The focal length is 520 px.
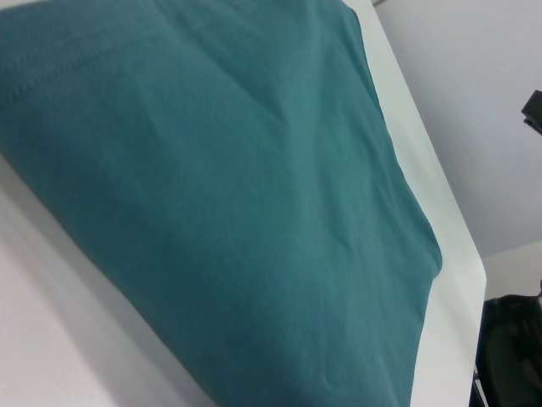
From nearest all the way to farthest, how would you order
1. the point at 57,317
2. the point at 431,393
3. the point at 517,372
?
1. the point at 57,317
2. the point at 431,393
3. the point at 517,372

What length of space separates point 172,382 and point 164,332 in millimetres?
17

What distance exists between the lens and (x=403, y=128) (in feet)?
1.969

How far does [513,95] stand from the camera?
692 millimetres

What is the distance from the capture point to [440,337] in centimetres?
44.2

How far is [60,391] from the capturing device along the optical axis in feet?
0.455

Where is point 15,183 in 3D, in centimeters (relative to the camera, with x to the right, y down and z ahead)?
(-7.3, -0.6, 14.9)

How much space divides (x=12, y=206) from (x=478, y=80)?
67.7cm

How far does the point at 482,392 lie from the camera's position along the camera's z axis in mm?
1832

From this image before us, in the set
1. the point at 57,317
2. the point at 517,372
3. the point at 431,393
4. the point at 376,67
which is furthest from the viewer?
the point at 517,372

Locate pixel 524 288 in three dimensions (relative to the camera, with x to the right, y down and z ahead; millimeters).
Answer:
(1120, 378, 2328)

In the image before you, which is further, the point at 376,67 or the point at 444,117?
the point at 444,117

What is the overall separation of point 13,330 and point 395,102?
54.4 cm

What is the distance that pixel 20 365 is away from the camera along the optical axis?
0.433 ft

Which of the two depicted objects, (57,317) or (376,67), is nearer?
(57,317)

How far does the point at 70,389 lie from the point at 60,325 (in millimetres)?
18

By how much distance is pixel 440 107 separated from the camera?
0.732 metres

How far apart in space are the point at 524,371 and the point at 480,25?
1854 millimetres

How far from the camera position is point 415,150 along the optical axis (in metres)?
0.611

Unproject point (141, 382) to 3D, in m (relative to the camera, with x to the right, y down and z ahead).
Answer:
(-0.040, 0.056, 0.162)

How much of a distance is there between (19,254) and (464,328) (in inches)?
18.37

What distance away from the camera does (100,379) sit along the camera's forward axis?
15.0 cm

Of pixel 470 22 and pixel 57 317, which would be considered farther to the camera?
pixel 470 22
